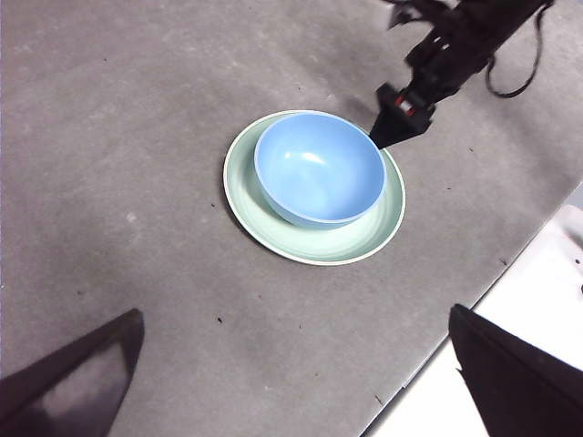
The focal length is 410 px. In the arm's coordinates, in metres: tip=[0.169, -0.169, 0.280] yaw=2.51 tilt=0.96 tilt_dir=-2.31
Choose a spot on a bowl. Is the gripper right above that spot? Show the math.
Bowl: pixel (320, 168)
Spot straight below the gripper: (251, 433)
Offset right in the image ≈ 0.061 m
Offset up in the image ≈ 0.269 m
Image right, in the arm's axes = (cos(yaw), sin(yaw)) = (cos(2.51), sin(2.51)) = (-0.807, 0.590)
Image up, in the arm's axes = (-sin(yaw), cos(yaw)) = (-0.590, -0.807)
Move = offset right × image right + offset up × image up = 0.061 × (-0.807, 0.590) + 0.269 × (-0.590, -0.807) = (-0.208, -0.181) m
Target = tip + move = (0.169, -0.169) + (-0.208, -0.181) = (-0.039, -0.350) m
Distance to move = √((-0.208)² + (-0.181)²) = 0.276 m
Lined up (within 0.02 m)? 0.276 ≥ 0.02, so no
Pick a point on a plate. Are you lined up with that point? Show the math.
Plate: pixel (310, 241)
Spot straight below the gripper: (251, 433)
Offset right in the image ≈ 0.049 m
Offset up in the image ≈ 0.176 m
Image right, in the arm's axes = (cos(yaw), sin(yaw)) = (cos(2.51), sin(2.51)) = (-0.807, 0.590)
Image up, in the arm's axes = (-sin(yaw), cos(yaw)) = (-0.590, -0.807)
Move = offset right × image right + offset up × image up = 0.049 × (-0.807, 0.590) + 0.176 × (-0.590, -0.807) = (-0.143, -0.113) m
Target = tip + move = (0.169, -0.169) + (-0.143, -0.113) = (0.026, -0.282) m
Distance to move = √((-0.143)² + (-0.113)²) = 0.182 m
Lined up (within 0.02 m)? 0.182 ≥ 0.02, so no
